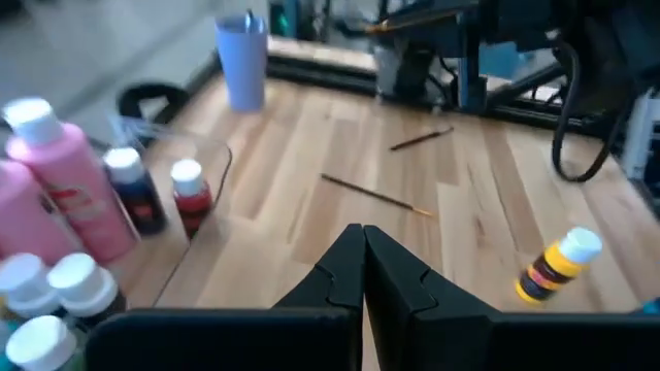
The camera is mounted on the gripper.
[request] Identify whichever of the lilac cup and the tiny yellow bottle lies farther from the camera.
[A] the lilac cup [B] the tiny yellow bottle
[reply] A
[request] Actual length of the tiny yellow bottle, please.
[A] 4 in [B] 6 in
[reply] A
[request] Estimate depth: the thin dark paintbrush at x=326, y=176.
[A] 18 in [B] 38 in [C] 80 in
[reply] A
